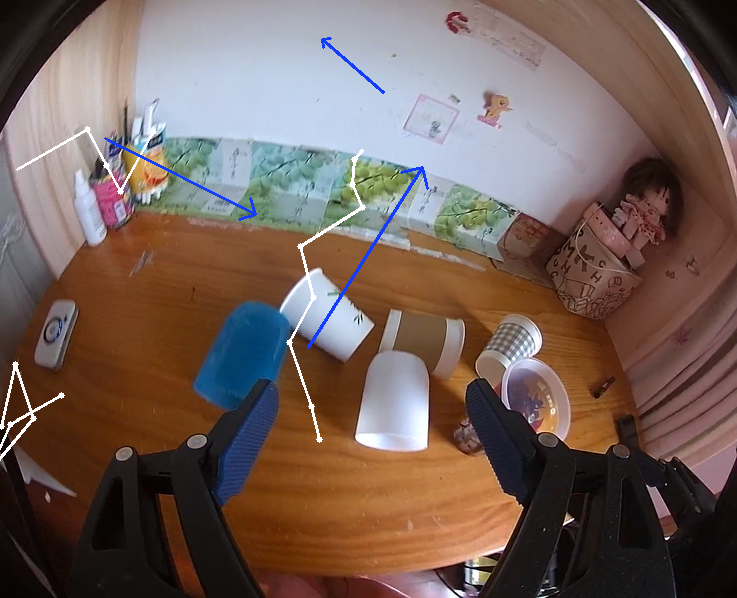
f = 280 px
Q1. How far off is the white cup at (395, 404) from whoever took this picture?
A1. roughly 237 millimetres

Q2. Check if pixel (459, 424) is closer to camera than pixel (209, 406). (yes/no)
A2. no

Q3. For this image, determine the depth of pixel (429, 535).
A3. roughly 209 millimetres

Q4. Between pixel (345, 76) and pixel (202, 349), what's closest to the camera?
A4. pixel (202, 349)

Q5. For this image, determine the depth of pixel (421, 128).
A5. roughly 386 millimetres

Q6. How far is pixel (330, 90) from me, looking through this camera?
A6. roughly 336 millimetres

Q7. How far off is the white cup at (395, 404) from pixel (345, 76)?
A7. roughly 442 millimetres

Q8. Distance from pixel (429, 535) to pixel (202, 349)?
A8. roughly 307 millimetres

